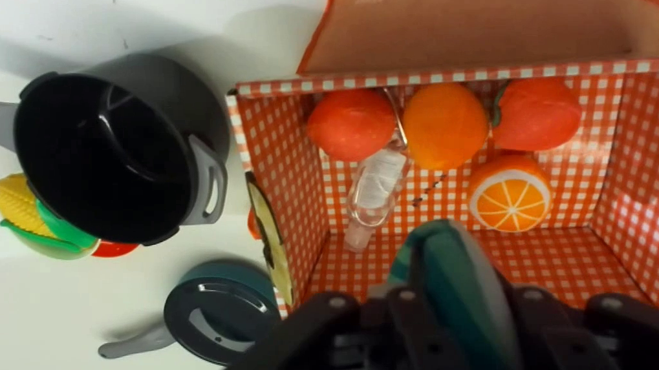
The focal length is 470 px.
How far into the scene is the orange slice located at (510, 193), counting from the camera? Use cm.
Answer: 31.8 cm
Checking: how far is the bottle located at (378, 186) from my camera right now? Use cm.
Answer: 35.6 cm
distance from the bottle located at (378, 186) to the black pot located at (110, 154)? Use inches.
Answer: 8.1 in
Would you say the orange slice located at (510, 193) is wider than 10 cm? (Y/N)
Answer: N
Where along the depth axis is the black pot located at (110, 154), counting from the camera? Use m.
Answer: 0.363 m
